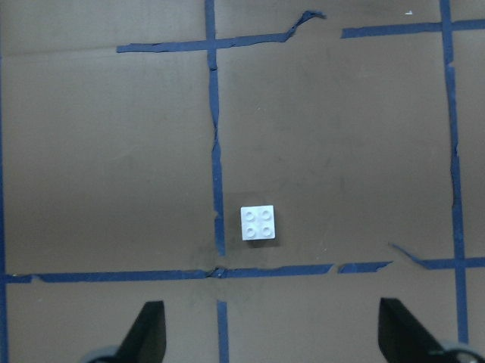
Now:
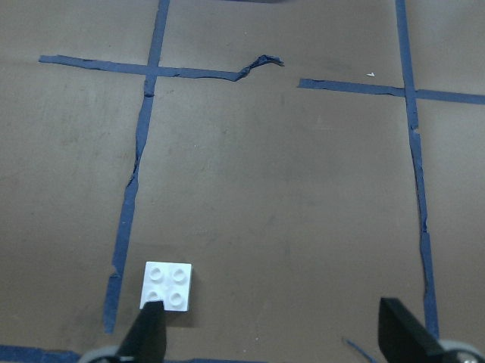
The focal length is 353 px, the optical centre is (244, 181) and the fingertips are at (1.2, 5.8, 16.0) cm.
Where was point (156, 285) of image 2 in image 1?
[251, 223]
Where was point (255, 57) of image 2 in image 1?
[299, 15]
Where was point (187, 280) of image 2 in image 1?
[272, 217]
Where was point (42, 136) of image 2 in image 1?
[139, 119]
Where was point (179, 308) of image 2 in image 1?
[269, 237]
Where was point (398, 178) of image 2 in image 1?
[434, 112]
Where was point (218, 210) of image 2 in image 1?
[285, 160]
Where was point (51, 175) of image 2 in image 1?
[154, 149]
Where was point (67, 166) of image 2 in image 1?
[164, 141]
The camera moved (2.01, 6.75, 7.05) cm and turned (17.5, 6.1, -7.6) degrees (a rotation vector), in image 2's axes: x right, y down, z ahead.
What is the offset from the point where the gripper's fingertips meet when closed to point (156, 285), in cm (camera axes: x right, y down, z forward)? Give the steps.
In image 1: (251, 223)
Lens distortion: small
Corrected for the turn = (251, 223) rotated by (-17.5, -6.1, 7.6) degrees = (198, 339)
Disparity in y = 339 - 285 = 54 px
Pixels from centre = 339 - 181 = 158 px
Depth = (focal length × move down - pixels from centre × move ahead) / disparity = (353 × 6.75 - 158 × 7.05) / 54 = (2382.75 - 1113.9) / 54 = 1268.85 / 54 = 23.5 cm
Right of the camera = (x - centre x) × depth / focal length = (156 - 244) × 23.5 / 353 = -5.9 cm
Down from the camera = (y - centre y) × depth / focal length = (285 - 181) × 23.5 / 353 = 6.9 cm
Offset = (right, down, depth) - fingertips = (-5.9, 6.9, 23.5) - (1.2, 5.8, 16.0) = (-7.1, 1.1, 7.5) cm
Between the fingers? no
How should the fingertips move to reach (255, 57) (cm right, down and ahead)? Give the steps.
In image 1: (299, 15)
Lens distortion: small
Corrected for the turn = (299, 15) rotated by (-17.5, -6.1, 7.6) degrees = (270, 140)
Disparity in y = 140 - 57 = 83 px
Pixels from centre = 140 - 181 = -41 px
Depth = (focal length × move down - pixels from centre × move ahead) / disparity = (353 × 6.75 - (-41) × 7.05) / 83 = (2382.75 - (-289.05)) / 83 = 2671.8 / 83 = 32.2 cm
Right of the camera = (x - centre x) × depth / focal length = (255 - 244) × 32.2 / 353 = 1.0 cm
Down from the camera = (y - centre y) × depth / focal length = (57 - 181) × 32.2 / 353 = -11.3 cm
Offset = (right, down, depth) - fingertips = (1.0, -11.3, 32.2) - (1.2, 5.8, 16.0) = (-0.2, -17.1, 16.2) cm
Between the fingers? no
